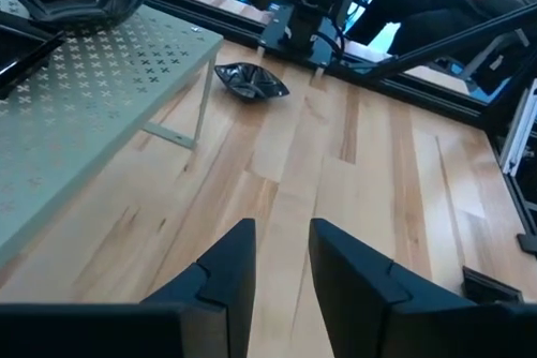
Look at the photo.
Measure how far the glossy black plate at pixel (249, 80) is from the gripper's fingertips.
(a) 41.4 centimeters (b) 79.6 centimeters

a

